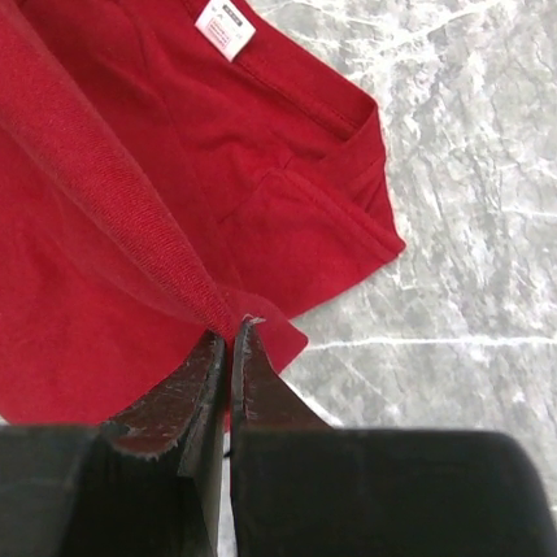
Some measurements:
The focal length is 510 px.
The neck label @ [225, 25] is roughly 3 cm across.
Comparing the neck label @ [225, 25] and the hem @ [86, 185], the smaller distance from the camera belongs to the hem.
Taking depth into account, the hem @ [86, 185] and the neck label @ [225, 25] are 16 cm apart.
